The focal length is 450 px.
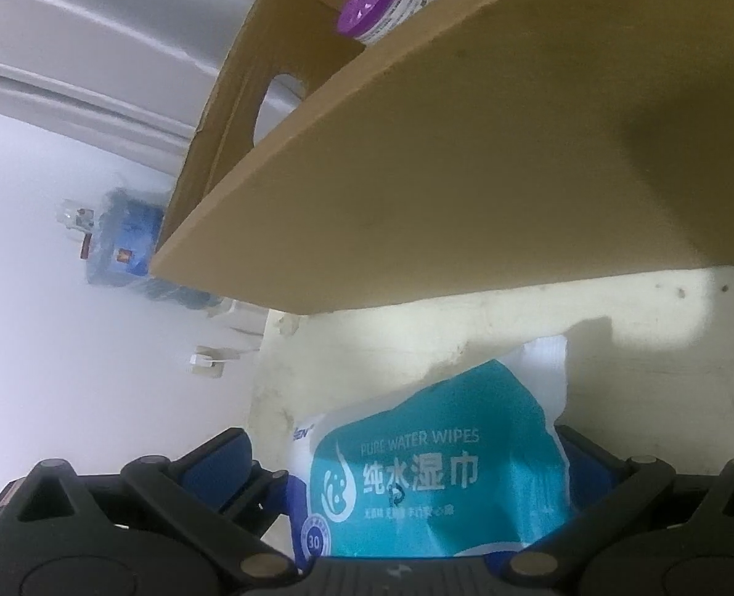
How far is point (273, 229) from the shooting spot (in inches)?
6.40

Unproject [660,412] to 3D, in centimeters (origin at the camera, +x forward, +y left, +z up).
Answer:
(11.4, -9.0, -3.4)

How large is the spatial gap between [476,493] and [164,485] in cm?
7.7

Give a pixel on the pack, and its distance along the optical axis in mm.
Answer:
[435,456], 115 mm

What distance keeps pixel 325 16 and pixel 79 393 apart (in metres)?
1.219

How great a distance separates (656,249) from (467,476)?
86 mm

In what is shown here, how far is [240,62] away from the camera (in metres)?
0.292

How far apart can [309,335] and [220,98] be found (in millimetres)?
181

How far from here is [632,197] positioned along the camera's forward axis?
0.092 metres

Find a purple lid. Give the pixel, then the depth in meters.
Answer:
(373,3), 0.263 meters

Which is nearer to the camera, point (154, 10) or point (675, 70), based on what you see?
point (675, 70)

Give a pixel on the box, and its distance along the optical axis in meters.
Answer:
(526,149), 0.086 meters

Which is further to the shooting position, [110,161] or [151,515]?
[110,161]

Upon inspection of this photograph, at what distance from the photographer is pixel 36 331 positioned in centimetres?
102.1

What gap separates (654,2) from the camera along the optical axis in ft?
0.137

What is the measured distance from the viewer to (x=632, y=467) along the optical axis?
0.079 meters

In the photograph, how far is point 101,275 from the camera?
105.1cm

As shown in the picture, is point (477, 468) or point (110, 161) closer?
point (477, 468)

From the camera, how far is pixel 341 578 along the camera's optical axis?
0.173ft

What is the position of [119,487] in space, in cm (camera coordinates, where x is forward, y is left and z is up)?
(7.5, 5.0, -3.7)
